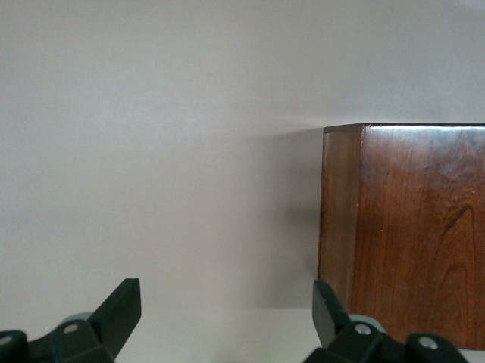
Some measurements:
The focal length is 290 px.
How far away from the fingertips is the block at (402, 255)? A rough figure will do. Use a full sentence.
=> From the end effector fingertips to the block at (402, 255) it is 14 in.
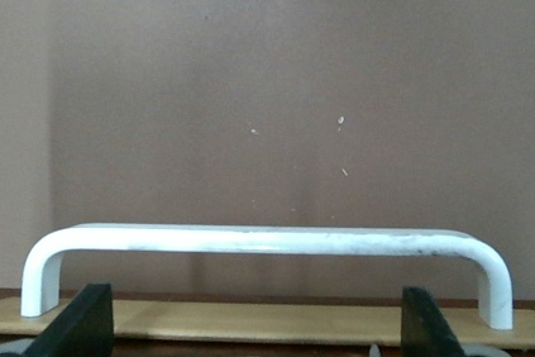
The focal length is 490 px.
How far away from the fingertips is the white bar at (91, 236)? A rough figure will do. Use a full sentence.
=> From the end effector fingertips to the white bar at (91, 236) it is 3 in.
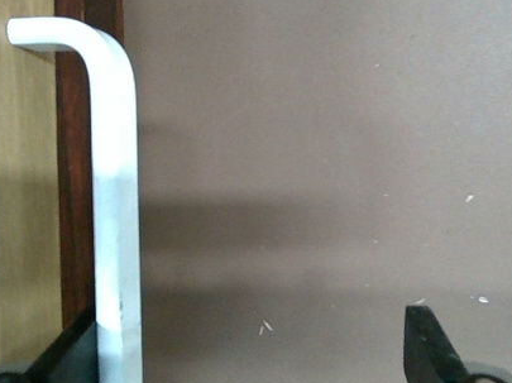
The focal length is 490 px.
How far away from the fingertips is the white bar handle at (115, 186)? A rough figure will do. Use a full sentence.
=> From the end effector fingertips to the white bar handle at (115, 186) it is 3 in.
